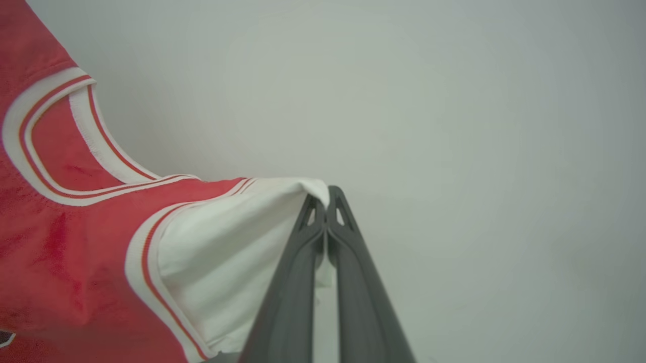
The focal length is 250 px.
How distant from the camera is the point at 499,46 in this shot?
11.34 inches

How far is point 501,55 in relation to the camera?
0.952 feet

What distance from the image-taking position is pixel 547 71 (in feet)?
0.94
